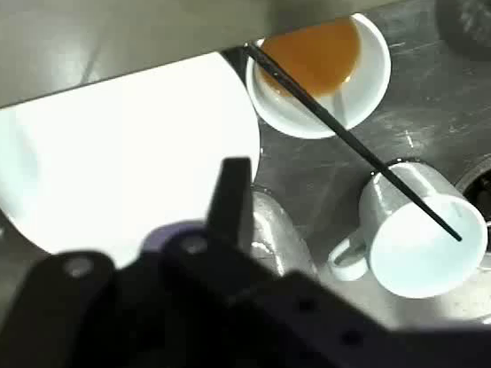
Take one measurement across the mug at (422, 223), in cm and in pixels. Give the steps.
True size ≈ 9.8 cm
Endpoints: (388, 290), (446, 179)
Size in pixels = √((446 − 388)² + (290 − 179)²) = 125 px
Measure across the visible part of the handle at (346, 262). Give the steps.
True size ≈ 3.4 cm
Endpoints: (334, 275), (364, 245)
Size in pixels = √((364 − 334)² + (275 − 245)²) = 42 px
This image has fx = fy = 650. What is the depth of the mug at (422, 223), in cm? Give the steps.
Distance from the camera = focal length × true size / size in pixels = 650 × 9.8 / 125 = 51.0 cm
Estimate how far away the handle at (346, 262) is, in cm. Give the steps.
Distance from the camera = focal length × true size / size in pixels = 650 × 3.4 / 42 = 52.6 cm
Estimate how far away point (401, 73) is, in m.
0.52
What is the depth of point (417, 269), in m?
0.51
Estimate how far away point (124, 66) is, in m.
0.26
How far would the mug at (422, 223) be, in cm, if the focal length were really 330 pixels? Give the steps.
Distance from the camera = focal length × true size / size in pixels = 330 × 9.8 / 125 = 25.9 cm
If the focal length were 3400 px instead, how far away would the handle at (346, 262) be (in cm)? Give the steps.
Distance from the camera = focal length × true size / size in pixels = 3400 × 3.4 / 42 = 275.2 cm
